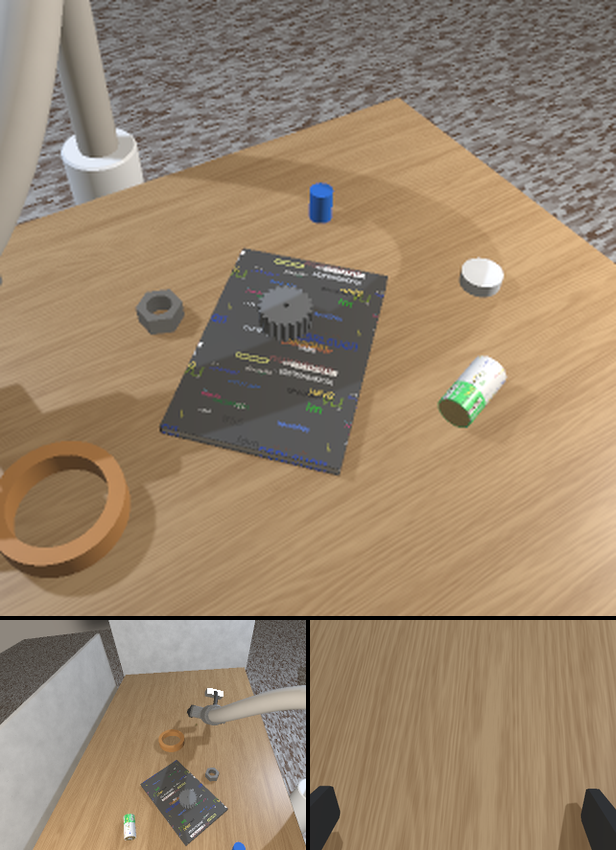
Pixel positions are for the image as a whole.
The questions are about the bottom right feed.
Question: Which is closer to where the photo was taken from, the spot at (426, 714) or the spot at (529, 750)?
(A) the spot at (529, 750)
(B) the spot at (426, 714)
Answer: (A) the spot at (529, 750)

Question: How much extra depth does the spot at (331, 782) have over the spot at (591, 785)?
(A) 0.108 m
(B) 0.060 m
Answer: (B) 0.060 m

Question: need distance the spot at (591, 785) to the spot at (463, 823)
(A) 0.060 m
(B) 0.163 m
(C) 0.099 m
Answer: (A) 0.060 m

